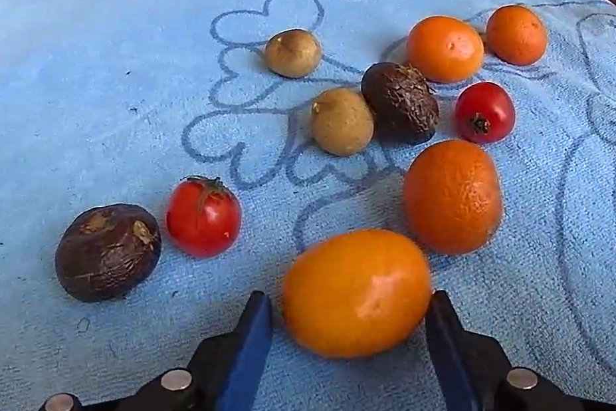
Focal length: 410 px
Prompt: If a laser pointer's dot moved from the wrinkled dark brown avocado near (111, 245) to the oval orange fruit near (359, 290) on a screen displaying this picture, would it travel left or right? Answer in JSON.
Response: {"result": "right"}

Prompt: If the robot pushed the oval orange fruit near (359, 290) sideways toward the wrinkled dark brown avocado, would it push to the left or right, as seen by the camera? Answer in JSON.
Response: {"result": "left"}

